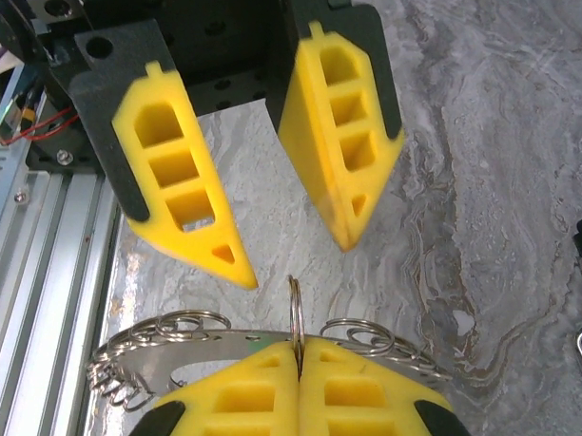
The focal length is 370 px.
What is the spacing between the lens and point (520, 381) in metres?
0.292

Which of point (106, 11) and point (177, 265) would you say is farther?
point (177, 265)

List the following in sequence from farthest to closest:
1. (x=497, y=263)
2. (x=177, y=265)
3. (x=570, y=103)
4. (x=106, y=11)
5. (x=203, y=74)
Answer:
(x=570, y=103) > (x=497, y=263) > (x=177, y=265) > (x=203, y=74) > (x=106, y=11)

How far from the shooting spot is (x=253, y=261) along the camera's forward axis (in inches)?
12.67

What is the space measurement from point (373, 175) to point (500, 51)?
506 mm

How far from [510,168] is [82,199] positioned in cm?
43.2

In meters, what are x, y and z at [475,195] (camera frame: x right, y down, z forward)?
(0.189, -0.023, 0.375)

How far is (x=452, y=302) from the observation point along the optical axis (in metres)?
0.319

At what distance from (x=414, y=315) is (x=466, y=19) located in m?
0.446

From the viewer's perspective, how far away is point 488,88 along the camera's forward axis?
1.492 ft

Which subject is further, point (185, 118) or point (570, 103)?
point (570, 103)

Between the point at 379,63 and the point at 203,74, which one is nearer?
the point at 379,63

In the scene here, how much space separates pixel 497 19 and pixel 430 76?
0.182 m

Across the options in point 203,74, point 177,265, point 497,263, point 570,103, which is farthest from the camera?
point 570,103

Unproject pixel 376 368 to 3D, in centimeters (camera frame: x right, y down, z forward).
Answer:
(1.7, 3.1, 7.5)

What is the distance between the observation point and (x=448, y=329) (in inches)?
12.11

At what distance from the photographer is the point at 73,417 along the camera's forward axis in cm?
25.7

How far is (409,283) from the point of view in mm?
324

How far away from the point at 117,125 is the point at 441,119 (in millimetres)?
405

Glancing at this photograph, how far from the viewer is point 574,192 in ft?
1.275

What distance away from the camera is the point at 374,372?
0.239 ft

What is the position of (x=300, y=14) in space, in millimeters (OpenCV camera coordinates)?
(2, -56, 102)

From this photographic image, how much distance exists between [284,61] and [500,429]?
30.6cm
